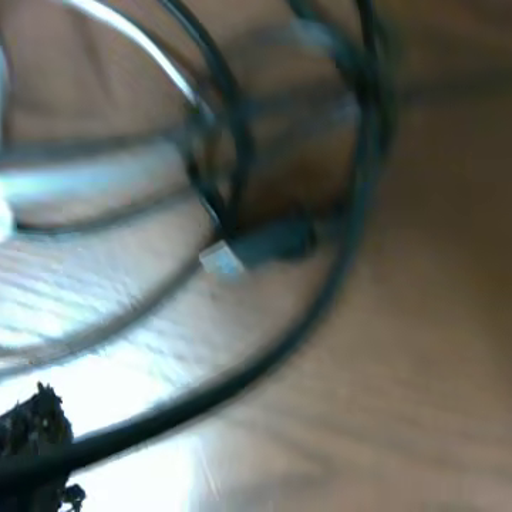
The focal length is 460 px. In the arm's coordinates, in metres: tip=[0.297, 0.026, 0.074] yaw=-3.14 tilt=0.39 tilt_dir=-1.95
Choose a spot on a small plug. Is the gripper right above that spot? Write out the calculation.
Small plug: pixel (260, 249)
Going straight down, the gripper lands at: (253, 329)
Offset right in the picture: about 0.002 m
Offset up in the picture: about 0.031 m
Picture right, in the arm's axes = (cos(yaw), sin(yaw)) = (cos(-3.14), sin(-3.14)) = (-1.000, -0.002)
Picture up, in the arm's axes = (-sin(yaw), cos(yaw)) = (0.002, -1.000)
Move = offset right * picture right + offset up * picture up = 0.002 * (-1.000, -0.002) + 0.031 * (0.002, -1.000) = (-0.002, -0.031) m
Goal = tip + move = (0.297, 0.026) + (-0.002, -0.031) = (0.295, -0.005) m
Length of the move = sqrt((-0.002)^2 + (-0.031)^2) = 0.031 m
Lined up (within 0.02 m)? 0.031 >= 0.02, so no
